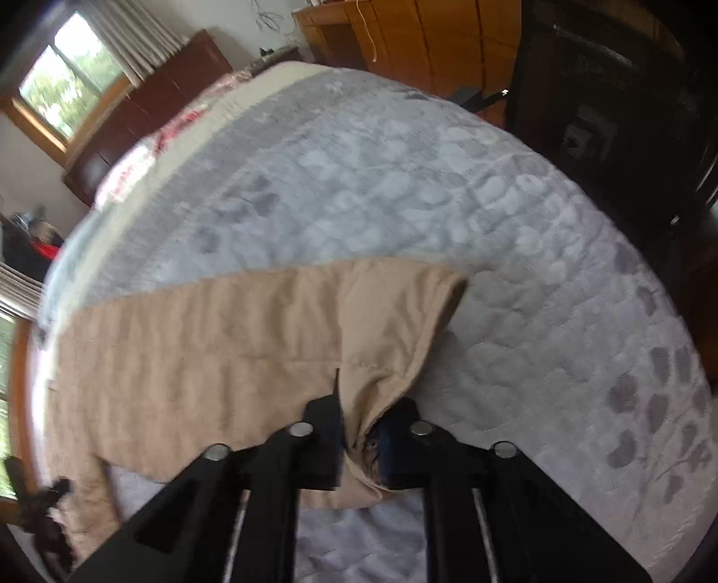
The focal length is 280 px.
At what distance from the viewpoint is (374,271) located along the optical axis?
12.0 centimetres

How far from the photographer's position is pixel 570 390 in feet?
0.333

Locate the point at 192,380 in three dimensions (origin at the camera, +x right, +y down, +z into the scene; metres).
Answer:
(-0.102, 0.045, 0.141)

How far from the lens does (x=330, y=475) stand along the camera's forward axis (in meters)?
0.064

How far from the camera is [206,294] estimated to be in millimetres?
156

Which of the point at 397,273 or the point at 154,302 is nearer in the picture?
the point at 397,273

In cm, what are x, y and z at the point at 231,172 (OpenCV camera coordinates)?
(-13.4, -13.9, 24.0)

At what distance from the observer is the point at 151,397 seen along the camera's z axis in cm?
14.7

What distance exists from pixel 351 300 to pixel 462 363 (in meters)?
0.063

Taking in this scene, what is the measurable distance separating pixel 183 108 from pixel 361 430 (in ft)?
8.963

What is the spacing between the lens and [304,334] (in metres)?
0.128

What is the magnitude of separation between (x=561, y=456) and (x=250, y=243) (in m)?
0.240

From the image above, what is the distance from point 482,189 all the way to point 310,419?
163 mm

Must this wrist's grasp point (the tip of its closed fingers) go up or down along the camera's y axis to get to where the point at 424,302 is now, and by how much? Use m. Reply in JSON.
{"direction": "up", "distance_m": 0.038}

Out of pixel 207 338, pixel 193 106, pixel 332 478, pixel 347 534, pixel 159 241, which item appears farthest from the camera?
pixel 193 106

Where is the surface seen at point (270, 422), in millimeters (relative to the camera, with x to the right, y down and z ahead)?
(-43, 56, 120)

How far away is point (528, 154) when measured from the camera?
0.149 m

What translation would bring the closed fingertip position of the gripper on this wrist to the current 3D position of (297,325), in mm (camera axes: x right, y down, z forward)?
(-31, -27, 1)

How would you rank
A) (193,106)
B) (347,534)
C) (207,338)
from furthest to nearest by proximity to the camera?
(193,106) → (207,338) → (347,534)

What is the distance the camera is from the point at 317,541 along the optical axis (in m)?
0.111

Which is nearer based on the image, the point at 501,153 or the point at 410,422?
the point at 410,422

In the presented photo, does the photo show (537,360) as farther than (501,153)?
No

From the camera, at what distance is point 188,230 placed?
0.229 metres

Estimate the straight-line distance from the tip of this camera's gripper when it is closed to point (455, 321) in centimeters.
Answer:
5.6

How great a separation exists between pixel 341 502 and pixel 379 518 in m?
0.026

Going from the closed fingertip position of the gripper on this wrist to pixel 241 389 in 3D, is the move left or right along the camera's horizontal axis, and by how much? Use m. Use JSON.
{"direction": "left", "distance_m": 0.063}

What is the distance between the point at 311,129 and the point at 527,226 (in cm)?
21.1
